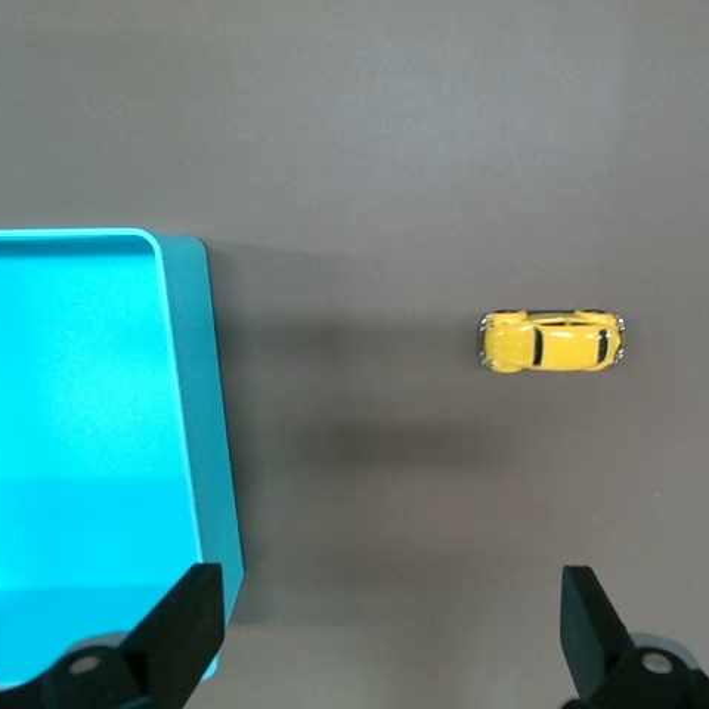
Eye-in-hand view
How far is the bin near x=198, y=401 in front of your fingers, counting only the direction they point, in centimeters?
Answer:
24.0 cm
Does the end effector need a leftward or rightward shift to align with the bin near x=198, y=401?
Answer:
left
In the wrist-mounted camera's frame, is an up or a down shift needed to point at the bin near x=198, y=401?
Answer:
up
